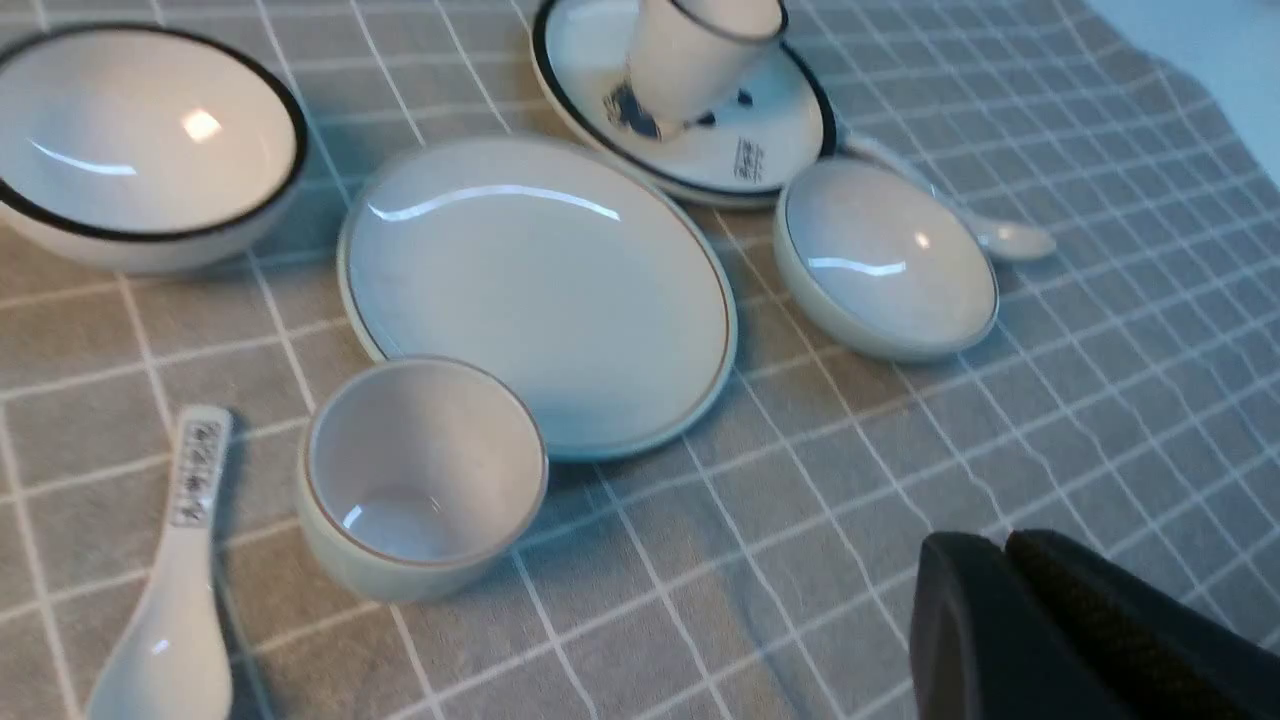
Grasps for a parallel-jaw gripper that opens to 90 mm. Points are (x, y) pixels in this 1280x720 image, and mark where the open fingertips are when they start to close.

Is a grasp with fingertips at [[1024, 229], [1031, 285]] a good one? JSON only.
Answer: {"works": true}

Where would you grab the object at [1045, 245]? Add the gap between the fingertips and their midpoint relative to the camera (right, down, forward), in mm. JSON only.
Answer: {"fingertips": [[988, 262], [991, 213]], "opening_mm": 49, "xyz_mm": [213, -82, 558]}

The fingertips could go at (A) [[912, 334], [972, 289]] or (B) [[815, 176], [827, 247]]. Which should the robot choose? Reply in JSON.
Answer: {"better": "B", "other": "off_balance"}

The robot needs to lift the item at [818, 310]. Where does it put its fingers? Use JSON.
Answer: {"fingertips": [[889, 291], [996, 329]]}

